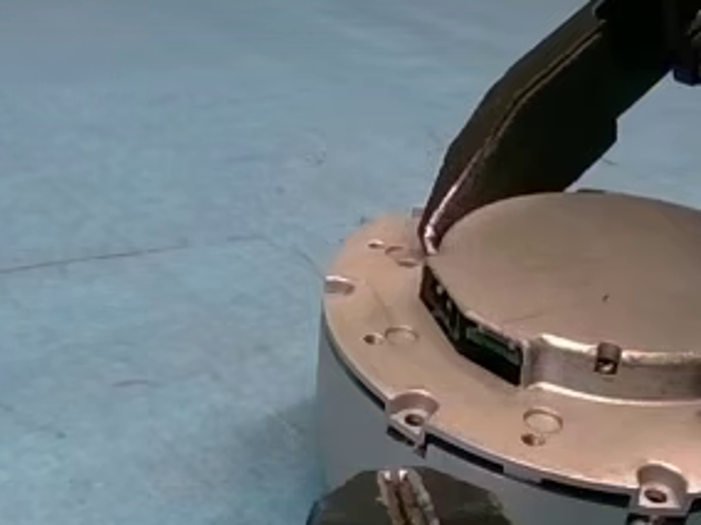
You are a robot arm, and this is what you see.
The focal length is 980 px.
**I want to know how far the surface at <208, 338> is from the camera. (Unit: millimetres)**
Roughly 213 mm.

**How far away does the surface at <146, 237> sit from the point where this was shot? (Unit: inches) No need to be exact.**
Roughly 10 in.

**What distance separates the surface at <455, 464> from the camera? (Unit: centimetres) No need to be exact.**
Roughly 13 cm.

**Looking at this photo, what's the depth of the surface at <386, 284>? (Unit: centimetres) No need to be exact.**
Roughly 17 cm.

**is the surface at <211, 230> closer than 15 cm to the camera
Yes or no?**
No.

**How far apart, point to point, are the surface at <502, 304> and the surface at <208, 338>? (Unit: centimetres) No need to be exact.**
Roughly 8 cm.

